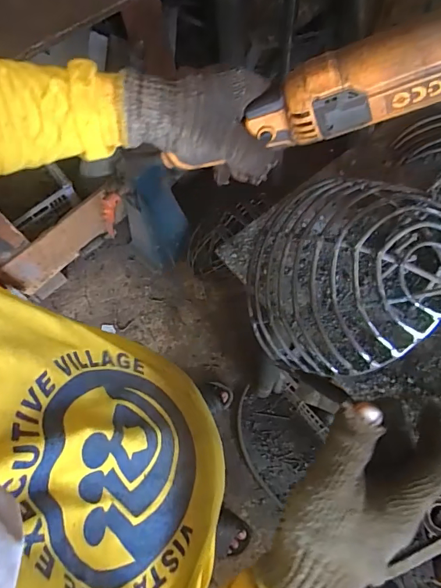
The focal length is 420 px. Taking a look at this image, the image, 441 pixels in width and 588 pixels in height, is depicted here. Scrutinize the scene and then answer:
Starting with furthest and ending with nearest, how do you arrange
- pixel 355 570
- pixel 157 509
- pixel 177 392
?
pixel 177 392, pixel 157 509, pixel 355 570

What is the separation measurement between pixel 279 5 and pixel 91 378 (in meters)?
1.311

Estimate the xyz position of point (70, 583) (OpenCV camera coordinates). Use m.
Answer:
(-0.075, 0.145, 0.214)

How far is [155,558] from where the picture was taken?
0.945ft

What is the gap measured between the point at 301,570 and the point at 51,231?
1.191 meters

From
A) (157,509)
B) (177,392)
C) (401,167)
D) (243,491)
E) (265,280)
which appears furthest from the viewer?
(243,491)

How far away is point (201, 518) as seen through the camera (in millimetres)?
339

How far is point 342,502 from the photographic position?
0.825 feet

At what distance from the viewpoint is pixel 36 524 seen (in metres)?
0.209

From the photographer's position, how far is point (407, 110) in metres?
0.335

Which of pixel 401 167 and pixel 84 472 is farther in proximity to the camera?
pixel 401 167

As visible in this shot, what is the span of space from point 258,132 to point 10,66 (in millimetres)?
213

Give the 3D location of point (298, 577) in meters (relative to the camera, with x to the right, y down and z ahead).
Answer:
(0.046, 0.167, 0.251)

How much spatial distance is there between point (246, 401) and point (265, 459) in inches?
6.72

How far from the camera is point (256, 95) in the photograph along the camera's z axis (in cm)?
36.2

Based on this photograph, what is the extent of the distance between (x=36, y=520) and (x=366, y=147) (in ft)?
1.765

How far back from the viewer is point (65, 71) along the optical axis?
34.7 centimetres

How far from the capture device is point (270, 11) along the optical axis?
1.234 metres

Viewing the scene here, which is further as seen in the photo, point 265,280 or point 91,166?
point 91,166

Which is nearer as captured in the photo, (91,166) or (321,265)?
(321,265)

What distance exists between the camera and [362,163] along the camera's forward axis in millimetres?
543

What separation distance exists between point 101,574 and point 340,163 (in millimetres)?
502

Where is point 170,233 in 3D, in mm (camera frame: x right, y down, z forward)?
(-164, -200, 1395)
